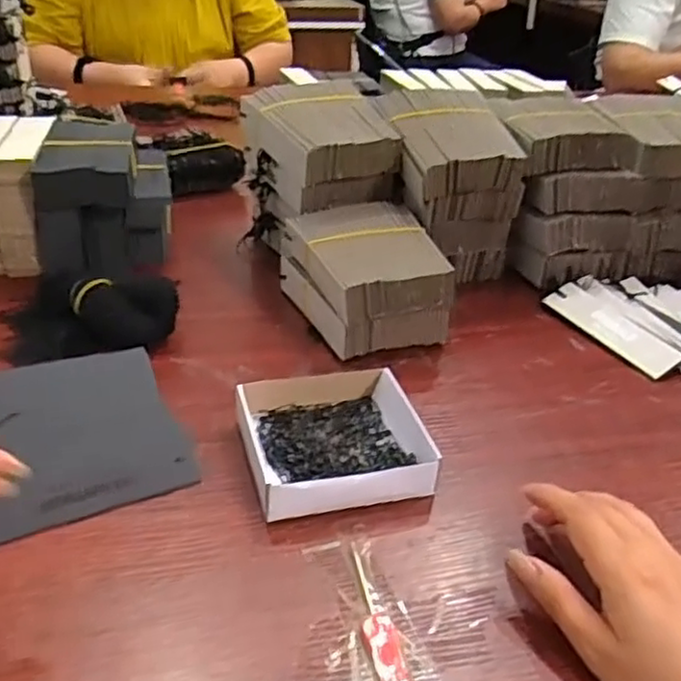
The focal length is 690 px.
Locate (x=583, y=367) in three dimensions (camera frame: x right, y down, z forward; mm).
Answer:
(194, 22, 555)

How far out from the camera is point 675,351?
1.827 feet

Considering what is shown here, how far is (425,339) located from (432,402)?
6.5 cm

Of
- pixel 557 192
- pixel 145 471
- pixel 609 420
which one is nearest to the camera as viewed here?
pixel 145 471

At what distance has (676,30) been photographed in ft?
5.12

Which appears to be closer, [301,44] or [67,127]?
[67,127]

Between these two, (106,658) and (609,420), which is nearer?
(106,658)

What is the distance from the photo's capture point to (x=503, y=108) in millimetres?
684

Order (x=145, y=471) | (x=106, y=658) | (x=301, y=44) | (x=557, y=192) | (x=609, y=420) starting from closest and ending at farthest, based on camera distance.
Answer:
1. (x=106, y=658)
2. (x=145, y=471)
3. (x=609, y=420)
4. (x=557, y=192)
5. (x=301, y=44)

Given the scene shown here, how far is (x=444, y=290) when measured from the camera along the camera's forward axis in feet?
1.74

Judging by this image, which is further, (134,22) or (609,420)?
(134,22)

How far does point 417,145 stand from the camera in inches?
23.15

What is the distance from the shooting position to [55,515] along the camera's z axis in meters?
0.38

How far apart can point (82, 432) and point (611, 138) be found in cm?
49.3

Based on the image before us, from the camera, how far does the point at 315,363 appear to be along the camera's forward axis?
0.53 meters

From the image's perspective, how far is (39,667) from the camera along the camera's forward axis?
0.31 m

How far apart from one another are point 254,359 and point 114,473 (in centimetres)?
15.7

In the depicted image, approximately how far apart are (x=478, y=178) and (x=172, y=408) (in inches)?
12.56

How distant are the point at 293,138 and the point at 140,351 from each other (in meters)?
0.22

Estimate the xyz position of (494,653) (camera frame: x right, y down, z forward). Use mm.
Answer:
(73, 148, 328)

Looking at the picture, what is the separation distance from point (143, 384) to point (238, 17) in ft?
4.13

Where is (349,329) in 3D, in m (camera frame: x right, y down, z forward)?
(0.007, -0.008, 0.515)

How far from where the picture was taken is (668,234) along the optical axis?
0.66 m
